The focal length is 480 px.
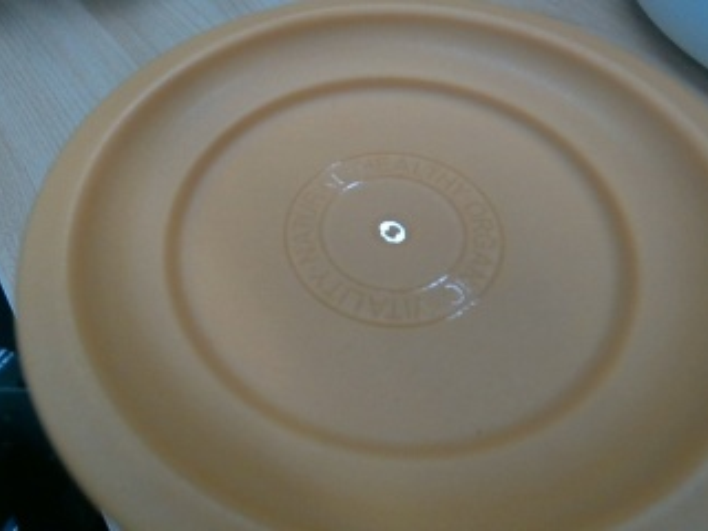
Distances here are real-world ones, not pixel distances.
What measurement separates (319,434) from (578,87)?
80mm

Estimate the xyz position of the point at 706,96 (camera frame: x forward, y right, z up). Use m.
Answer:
(0.198, 0.139, 0.067)

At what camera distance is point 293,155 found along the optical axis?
0.300 ft

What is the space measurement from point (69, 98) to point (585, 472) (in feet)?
0.72

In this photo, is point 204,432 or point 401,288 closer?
point 204,432

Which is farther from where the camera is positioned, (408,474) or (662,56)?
(662,56)

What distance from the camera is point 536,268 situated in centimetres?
8.3

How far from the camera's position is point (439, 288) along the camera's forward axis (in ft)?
0.27

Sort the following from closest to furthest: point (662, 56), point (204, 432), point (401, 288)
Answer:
point (204, 432) < point (401, 288) < point (662, 56)

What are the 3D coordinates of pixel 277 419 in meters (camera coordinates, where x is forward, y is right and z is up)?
(0.065, -0.011, -0.021)

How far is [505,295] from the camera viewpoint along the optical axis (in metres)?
0.08

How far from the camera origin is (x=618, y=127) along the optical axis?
91 millimetres

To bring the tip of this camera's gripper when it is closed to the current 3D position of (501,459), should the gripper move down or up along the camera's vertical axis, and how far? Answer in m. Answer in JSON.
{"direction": "down", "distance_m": 0.019}

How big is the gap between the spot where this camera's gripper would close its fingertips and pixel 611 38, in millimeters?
187

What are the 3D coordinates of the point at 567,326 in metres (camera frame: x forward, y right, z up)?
(0.078, 0.033, -0.010)

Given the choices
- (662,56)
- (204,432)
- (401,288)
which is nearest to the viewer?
(204,432)

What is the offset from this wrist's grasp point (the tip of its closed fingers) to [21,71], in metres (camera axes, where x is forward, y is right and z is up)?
(0.088, -0.148, 0.092)

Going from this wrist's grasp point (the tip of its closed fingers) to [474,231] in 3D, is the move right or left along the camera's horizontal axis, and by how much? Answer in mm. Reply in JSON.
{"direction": "right", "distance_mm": 20}

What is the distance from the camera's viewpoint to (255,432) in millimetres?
63

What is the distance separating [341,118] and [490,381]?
5.7 centimetres

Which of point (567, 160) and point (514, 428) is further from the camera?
point (567, 160)

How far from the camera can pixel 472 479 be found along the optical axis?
0.202 feet

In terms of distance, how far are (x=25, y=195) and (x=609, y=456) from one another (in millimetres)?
186

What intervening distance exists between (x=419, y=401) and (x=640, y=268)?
0.142 feet

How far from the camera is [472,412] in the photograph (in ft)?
0.23

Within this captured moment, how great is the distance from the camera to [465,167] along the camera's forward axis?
0.09 metres

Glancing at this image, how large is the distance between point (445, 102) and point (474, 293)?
0.04 meters
